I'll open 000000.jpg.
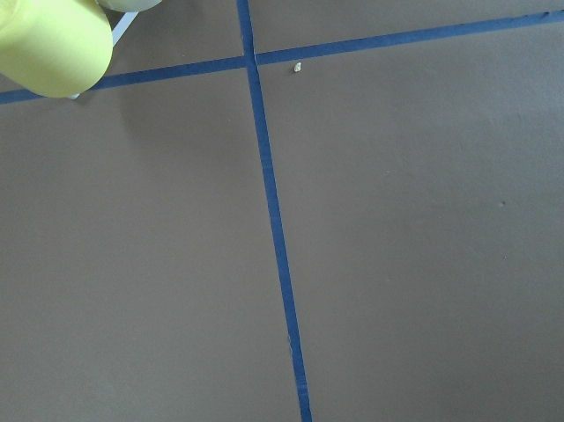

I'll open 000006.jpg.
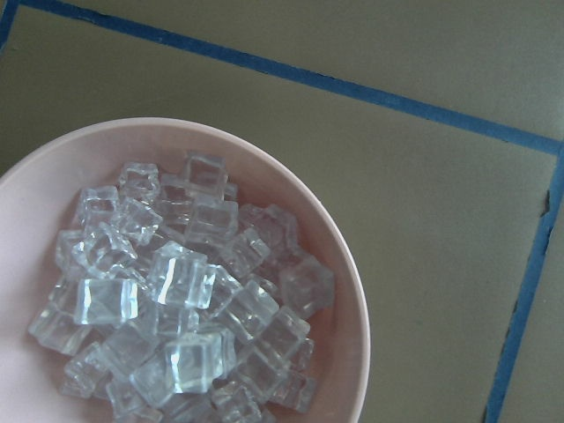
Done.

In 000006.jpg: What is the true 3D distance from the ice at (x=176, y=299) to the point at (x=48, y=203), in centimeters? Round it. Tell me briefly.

That's roughly 9 cm.

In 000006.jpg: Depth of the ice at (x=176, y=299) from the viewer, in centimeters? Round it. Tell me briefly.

Depth: 22 cm.

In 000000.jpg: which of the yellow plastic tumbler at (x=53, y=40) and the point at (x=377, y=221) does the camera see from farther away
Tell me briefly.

It would be the point at (x=377, y=221).

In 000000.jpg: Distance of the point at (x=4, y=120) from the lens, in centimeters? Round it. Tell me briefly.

Around 35 cm.

